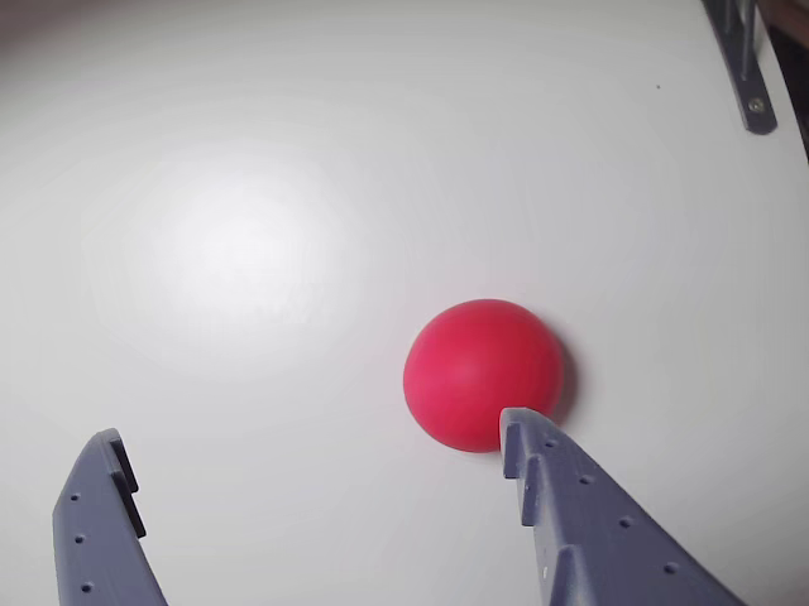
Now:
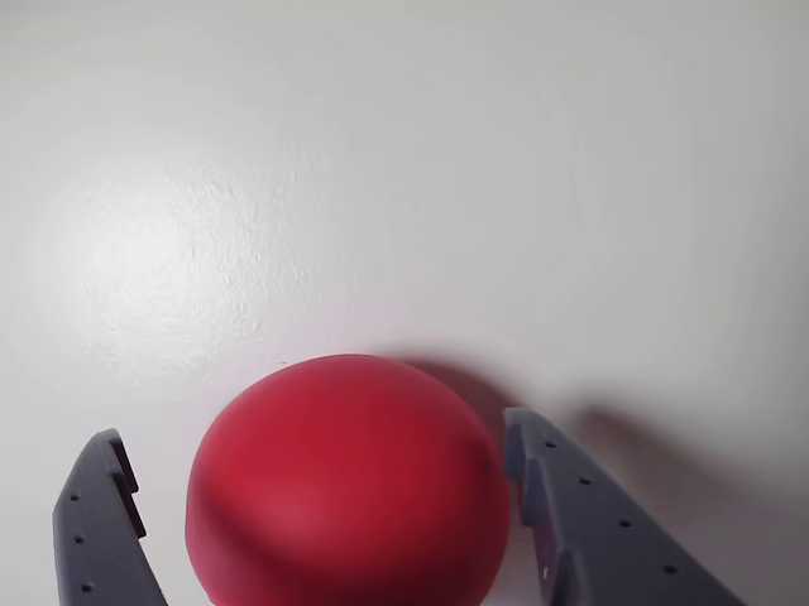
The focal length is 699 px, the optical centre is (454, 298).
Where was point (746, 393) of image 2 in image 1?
[696, 380]
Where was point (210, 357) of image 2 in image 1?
[416, 304]
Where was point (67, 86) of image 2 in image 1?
[340, 126]
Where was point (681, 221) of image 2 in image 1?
[675, 281]
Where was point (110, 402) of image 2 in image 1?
[344, 319]
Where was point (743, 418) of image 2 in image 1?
[693, 394]
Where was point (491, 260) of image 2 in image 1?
[574, 283]
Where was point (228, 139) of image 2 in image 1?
[446, 189]
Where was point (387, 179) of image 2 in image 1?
[529, 231]
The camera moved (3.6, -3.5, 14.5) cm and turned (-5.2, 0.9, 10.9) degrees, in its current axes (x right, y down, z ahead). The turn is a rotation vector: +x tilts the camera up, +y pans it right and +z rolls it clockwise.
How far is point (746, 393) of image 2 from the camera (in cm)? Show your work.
Match in image 1: (696, 380)
Lens distortion: too large to triangulate
Estimated depth ≈ 16.4 cm
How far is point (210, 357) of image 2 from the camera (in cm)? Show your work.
Match in image 1: (416, 304)
Lens distortion: too large to triangulate
Estimated depth ≈ 15.8 cm
